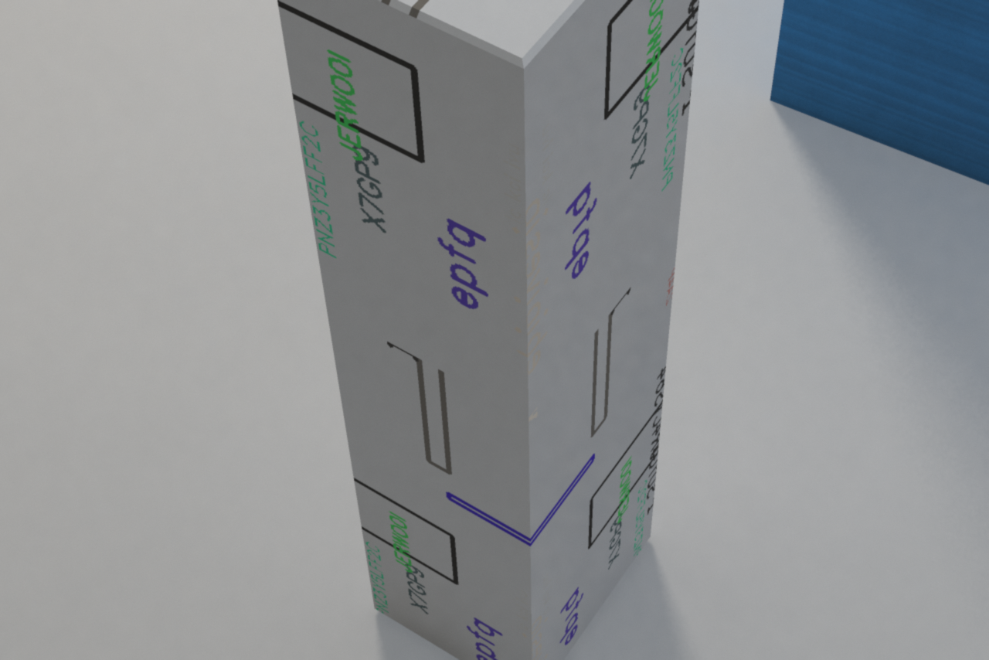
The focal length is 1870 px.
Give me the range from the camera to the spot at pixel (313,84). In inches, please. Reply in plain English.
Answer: The range from the camera to the spot at pixel (313,84) is 10.7 inches.
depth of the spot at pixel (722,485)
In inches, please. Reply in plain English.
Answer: From the viewpoint of this photo, the spot at pixel (722,485) is 16.8 inches away.
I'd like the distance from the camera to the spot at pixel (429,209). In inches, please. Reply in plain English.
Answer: The distance between the lens and the spot at pixel (429,209) is 10.9 inches.
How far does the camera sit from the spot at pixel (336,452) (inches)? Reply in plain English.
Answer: From the lens, the spot at pixel (336,452) is about 17.1 inches away.
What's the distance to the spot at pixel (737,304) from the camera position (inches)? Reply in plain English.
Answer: The distance from the camera to the spot at pixel (737,304) is 18.0 inches.
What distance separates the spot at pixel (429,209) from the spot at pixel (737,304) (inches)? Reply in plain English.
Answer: The spot at pixel (737,304) lies at a distance from the spot at pixel (429,209) of about 7.6 inches.
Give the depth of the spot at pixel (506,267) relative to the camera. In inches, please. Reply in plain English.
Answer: Measured from the camera, the spot at pixel (506,267) is 10.9 inches away.
